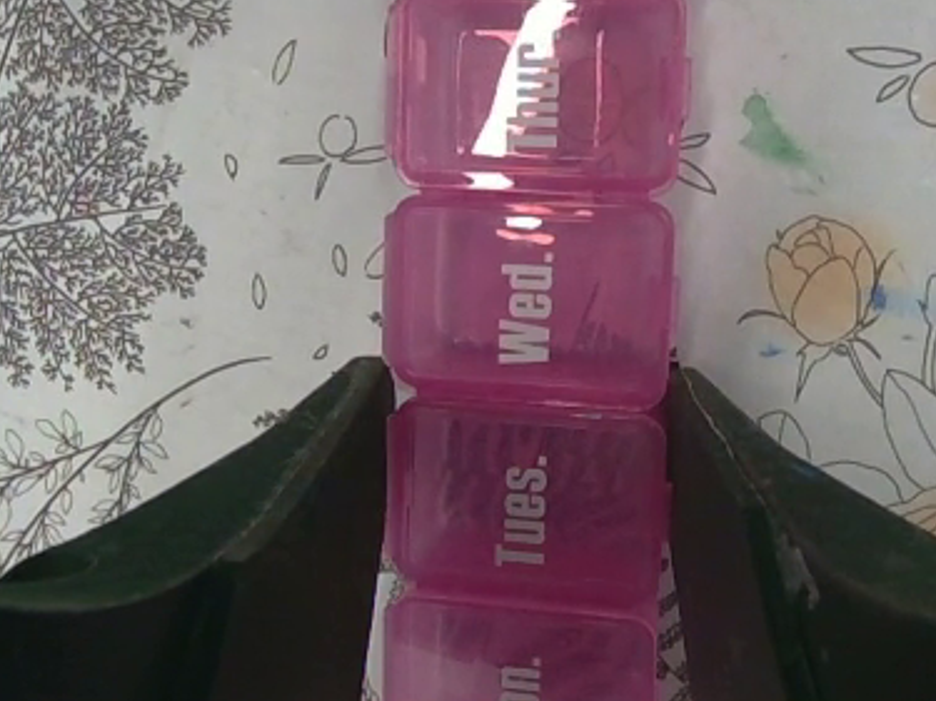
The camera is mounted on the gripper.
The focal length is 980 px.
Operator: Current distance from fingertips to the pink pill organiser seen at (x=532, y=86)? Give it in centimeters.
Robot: 4.7 cm
